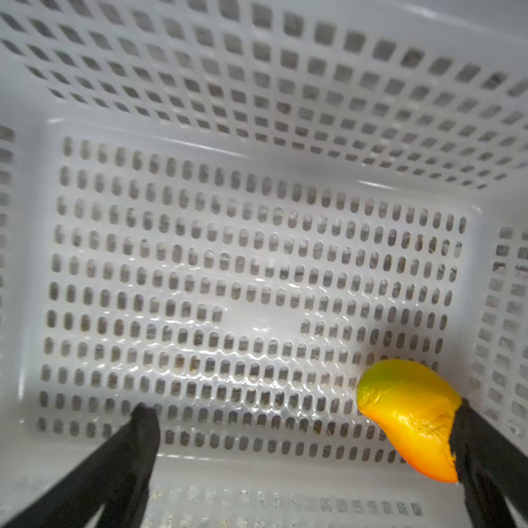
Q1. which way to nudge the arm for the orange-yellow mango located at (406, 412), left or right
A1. Right.

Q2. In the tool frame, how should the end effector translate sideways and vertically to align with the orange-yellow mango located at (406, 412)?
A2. Right 57 mm and down 59 mm.

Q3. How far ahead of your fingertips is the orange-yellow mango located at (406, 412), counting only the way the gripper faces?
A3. 47 mm.

